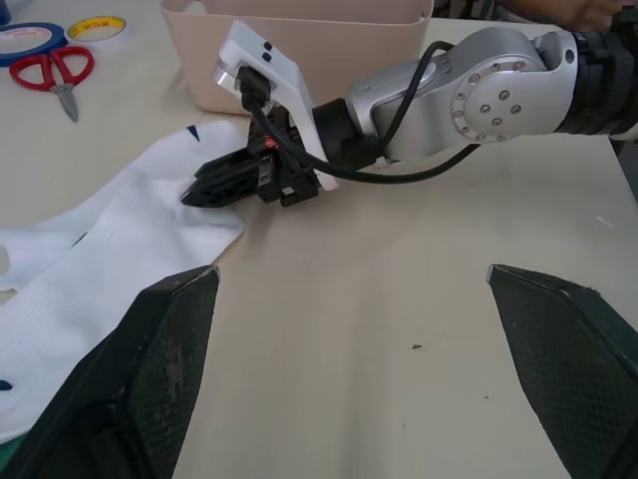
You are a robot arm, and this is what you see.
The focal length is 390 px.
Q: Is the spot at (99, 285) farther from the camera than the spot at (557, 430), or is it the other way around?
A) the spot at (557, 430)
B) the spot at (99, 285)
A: B)
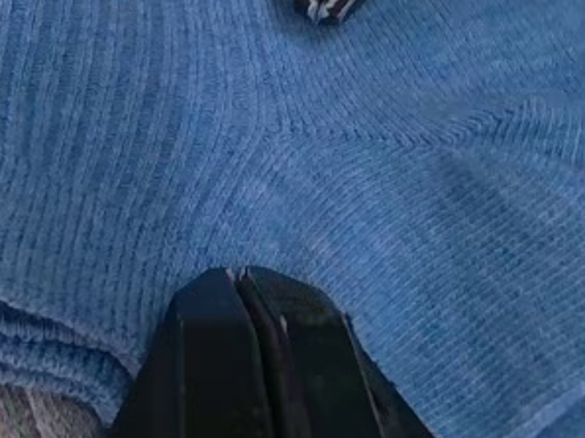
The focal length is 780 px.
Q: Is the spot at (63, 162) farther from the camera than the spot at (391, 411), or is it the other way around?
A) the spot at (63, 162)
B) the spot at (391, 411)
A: A)
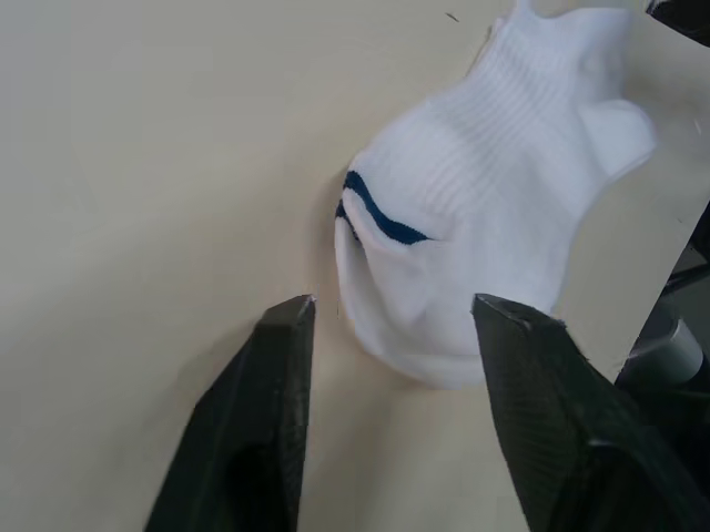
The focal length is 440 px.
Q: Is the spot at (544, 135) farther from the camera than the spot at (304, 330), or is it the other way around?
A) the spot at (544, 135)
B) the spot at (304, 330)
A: A)
